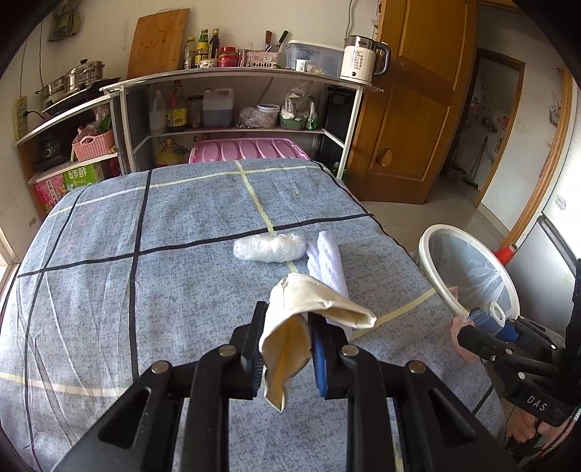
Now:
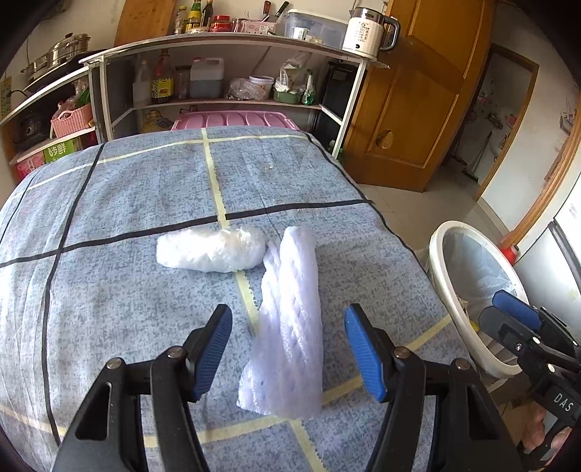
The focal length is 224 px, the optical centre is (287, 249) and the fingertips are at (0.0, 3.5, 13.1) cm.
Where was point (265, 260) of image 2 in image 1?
[308, 252]
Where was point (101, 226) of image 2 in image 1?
[174, 236]
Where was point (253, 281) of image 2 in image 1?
[299, 267]
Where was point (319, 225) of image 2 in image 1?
[337, 232]
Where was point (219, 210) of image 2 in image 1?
[268, 224]
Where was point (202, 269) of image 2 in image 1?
[266, 261]
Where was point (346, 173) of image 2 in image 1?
[352, 194]
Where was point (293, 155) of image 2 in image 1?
[312, 182]
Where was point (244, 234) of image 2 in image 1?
[294, 236]
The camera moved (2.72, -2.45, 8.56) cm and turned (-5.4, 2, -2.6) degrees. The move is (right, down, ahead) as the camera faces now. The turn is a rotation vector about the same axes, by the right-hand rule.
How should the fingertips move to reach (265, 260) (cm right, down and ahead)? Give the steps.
Same point in image 1: (308, 252)
Lens distortion: small
With the camera's turn undone = (308, 252) rotated by (5.4, -2, 2.6) degrees = (301, 232)
Disparity in x = 301 − 265 = 36 px
Pixels from centre = 301 − 287 = 14 px
Depth = (focal length × move right − pixels from centre × move ahead) ÷ disparity = (224 × 2.72 − 14 × 8.56) ÷ 36 = (609.28 − 119.84) ÷ 36 = 489.44 ÷ 36 = 13.6 cm
Right of the camera = (x − centre x) × depth ÷ focal length = (265 − 287) × 13.6 ÷ 224 = -1.3 cm
Down from the camera = (y − centre y) × depth ÷ focal length = (260 − 249) × 13.6 ÷ 224 = 0.7 cm
From the fingertips = (right, down, depth) − fingertips = (-1.3, 0.7, 13.6) − (0.0, 3.5, 13.1) = (-1.3, -2.8, 0.5) cm
Is that point where the fingertips would close? no
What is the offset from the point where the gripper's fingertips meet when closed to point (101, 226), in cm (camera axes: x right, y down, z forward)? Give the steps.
Same point in image 1: (174, 236)
Lens distortion: too large to triangulate
Depth ≈ 15.0 cm
Right of the camera ≈ -16.7 cm
Down from the camera ≈ -2.1 cm
From the fingertips = (right, down, depth) − fingertips = (-16.7, -2.1, 15.0) − (0.0, 3.5, 13.1) = (-16.7, -5.6, 1.9) cm
Is that point where the fingertips would close? no
